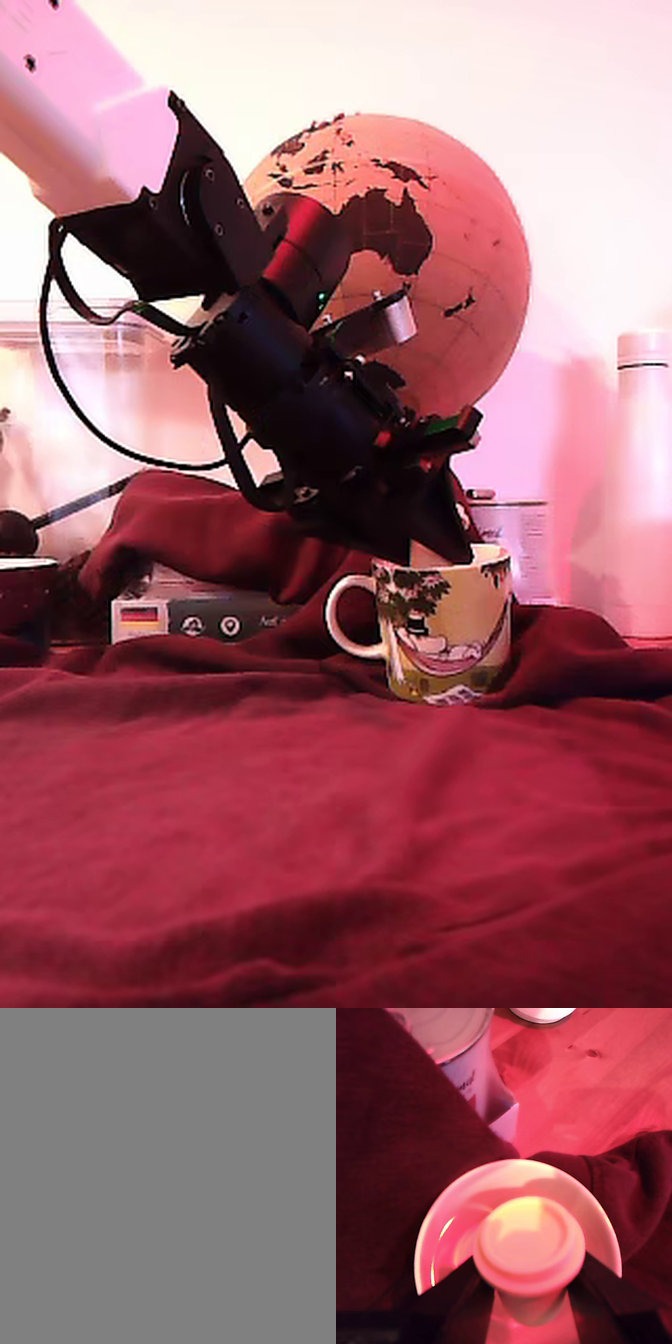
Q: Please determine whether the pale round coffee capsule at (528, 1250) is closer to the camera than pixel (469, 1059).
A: Yep.
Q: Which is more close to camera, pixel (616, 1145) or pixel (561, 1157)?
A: Pixel (561, 1157).
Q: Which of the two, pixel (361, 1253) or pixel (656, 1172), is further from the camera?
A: Pixel (656, 1172).
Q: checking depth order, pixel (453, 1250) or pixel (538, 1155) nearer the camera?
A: Pixel (453, 1250).
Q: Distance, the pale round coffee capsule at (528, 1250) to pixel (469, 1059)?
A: 3.5 in.
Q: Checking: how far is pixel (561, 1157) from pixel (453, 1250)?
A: 3.4 in.
